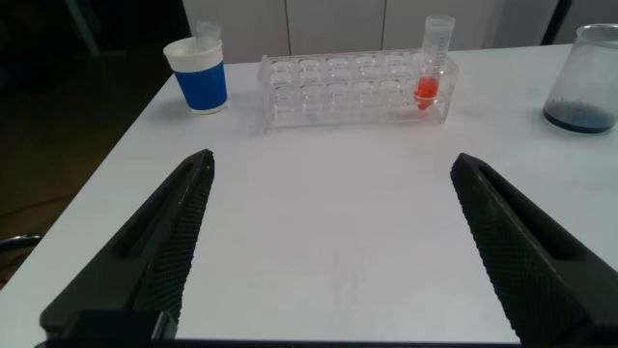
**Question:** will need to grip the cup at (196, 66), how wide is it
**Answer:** 6.3 cm.

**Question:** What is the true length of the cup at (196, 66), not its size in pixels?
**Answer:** 10.9 cm.

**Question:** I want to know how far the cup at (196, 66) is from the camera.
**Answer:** 40.6 cm.

